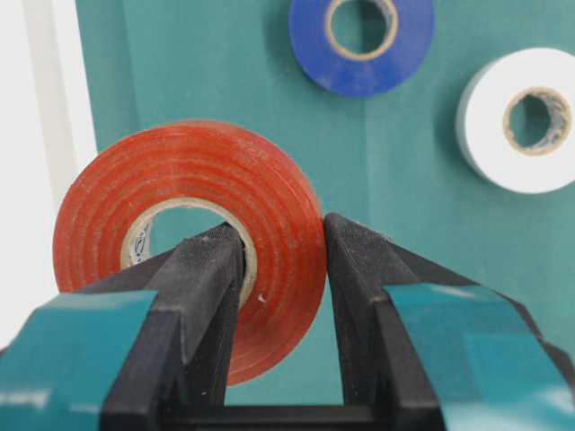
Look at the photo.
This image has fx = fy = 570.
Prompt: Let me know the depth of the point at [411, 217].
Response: Its depth is about 0.330 meters.

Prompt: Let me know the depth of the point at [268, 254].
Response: Its depth is about 0.146 meters.

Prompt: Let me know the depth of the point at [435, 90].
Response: Its depth is about 0.319 meters.

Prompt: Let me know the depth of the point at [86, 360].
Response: Its depth is about 0.072 meters.

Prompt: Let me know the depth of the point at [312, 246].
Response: Its depth is about 0.145 meters.

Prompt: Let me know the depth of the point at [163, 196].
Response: Its depth is about 0.142 meters.

